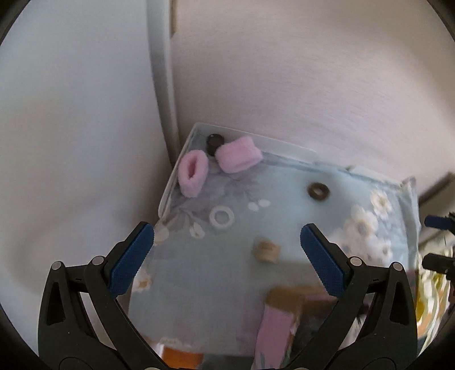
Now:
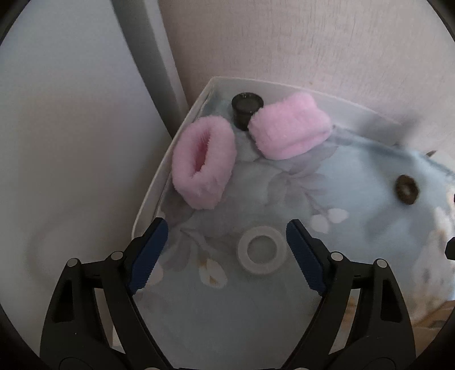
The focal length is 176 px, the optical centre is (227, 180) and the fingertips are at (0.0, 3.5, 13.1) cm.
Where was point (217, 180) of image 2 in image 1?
[199, 182]
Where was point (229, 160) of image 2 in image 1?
[205, 173]
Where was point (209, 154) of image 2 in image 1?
[196, 169]
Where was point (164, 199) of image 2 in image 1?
[172, 192]
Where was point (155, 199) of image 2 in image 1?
[168, 191]
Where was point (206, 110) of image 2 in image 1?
[193, 143]
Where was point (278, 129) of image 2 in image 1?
[231, 157]
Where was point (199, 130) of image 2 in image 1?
[191, 157]
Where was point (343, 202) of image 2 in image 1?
[268, 196]
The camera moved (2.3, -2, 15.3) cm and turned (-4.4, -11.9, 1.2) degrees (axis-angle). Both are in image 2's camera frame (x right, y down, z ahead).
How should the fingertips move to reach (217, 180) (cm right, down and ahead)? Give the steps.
Same point in image 1: (199, 182)
Lens distortion: small
Without the rotation = (199, 182) rotated by (4.4, 11.9, -1.2) degrees = (236, 169)
Disparity in x = 236 - 217 = 19 px
Pixels from centre = 236 - 227 = 9 px
Depth = (focal length * move right - pixels from centre * move ahead) / disparity = (176 * 2.3 - 9 * 15.3) / 19 = (404.8 - 137.7) / 19 = 267.1 / 19 = 14.1 cm
Right of the camera = (x - centre x) * depth / focal length = (217 - 227) * 14.1 / 176 = -0.8 cm
Down from the camera = (y - centre y) * depth / focal length = (180 - 180) * 14.1 / 176 = 0.0 cm
From the fingertips = (right, down, depth) - fingertips = (-0.8, 0.0, 14.1) - (0.0, 3.5, 13.1) = (-0.8, -3.5, 1.0) cm
Between the fingers? no
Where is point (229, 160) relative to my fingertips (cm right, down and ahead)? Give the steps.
Same point in image 1: (205, 173)
Lens distortion: too large to triangulate
Estimated depth ~ 14.5 cm
Right of the camera = (x - centre x) * depth / focal length = (229 - 227) * 14.5 / 176 = 0.2 cm
Down from the camera = (y - centre y) * depth / focal length = (160 - 180) * 14.5 / 176 = -1.6 cm
From the fingertips = (right, down, depth) - fingertips = (0.2, -1.6, 14.5) - (0.0, 3.5, 13.1) = (0.2, -5.1, 1.4) cm
Between the fingers? no
